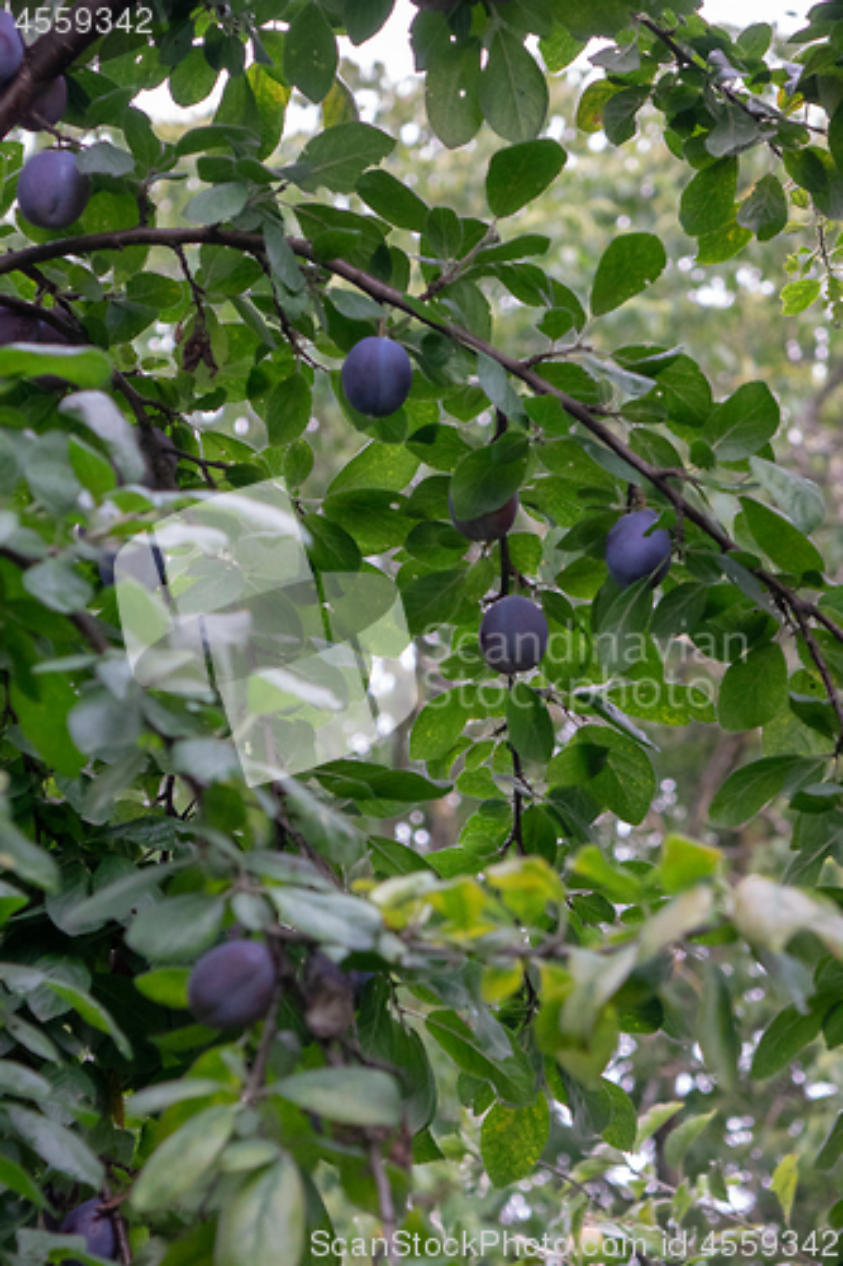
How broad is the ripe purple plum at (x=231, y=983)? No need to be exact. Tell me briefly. I'd put it at 3 cm.
